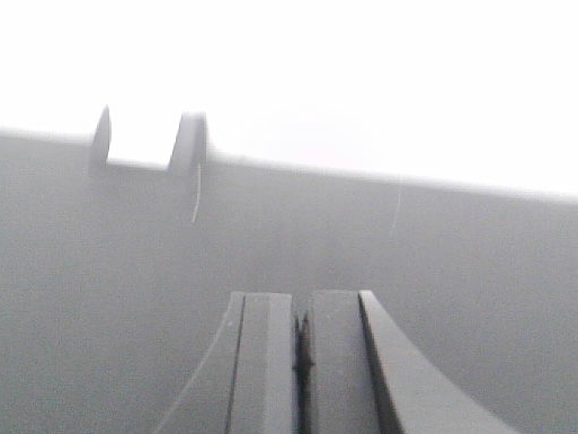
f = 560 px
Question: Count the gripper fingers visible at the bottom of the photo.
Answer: There are two gripper fingers.

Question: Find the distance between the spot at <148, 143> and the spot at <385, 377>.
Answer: 74.1 centimetres.

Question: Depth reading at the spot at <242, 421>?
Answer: 8.1 centimetres.

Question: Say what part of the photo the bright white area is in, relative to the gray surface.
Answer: above the gray surface

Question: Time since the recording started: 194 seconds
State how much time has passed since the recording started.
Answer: 194 seconds have passed since the recording started.

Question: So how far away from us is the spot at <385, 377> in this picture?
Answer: 8.9 centimetres.

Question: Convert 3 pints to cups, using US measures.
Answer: 3 US pints equal 6 US cups.

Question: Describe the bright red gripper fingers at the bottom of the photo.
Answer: The gripper fingers are gray, not bright red.

